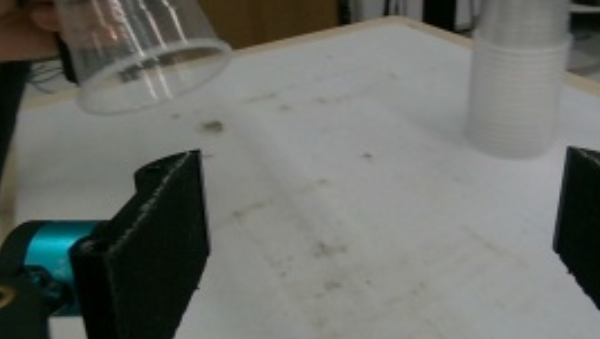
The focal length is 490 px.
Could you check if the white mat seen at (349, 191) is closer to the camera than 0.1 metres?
no

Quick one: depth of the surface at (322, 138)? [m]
0.429 metres, roughly.

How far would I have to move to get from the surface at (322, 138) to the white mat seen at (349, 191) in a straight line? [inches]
Looks like 3.4 inches.

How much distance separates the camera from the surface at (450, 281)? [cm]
Roughly 27.2 centimetres.

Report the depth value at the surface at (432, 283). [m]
I'd estimate 0.273 metres.

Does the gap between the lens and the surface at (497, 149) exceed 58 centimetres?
no

